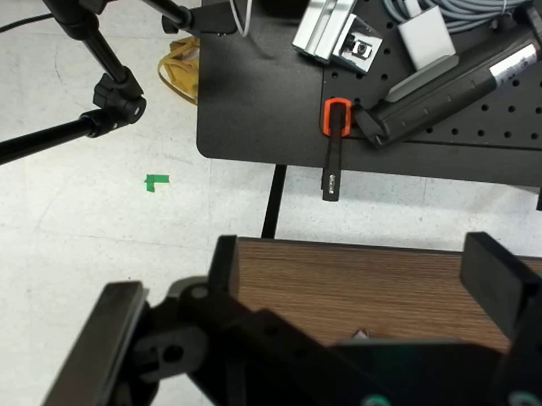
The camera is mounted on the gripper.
Depth-wise, which is further back, the wooden tabletop at 350,288 or the spot at pixel 127,47? the spot at pixel 127,47
the spot at pixel 214,99 vs the spot at pixel 218,176, which is further away the spot at pixel 218,176
Would you say the spot at pixel 302,339 sits under 1.4in away from the camera? no
what is distance of the spot at pixel 428,146 to the camera
In inches, please. 17.8in
Need depth of the spot at pixel 251,18 from the camera. In inches, please. 18.2in
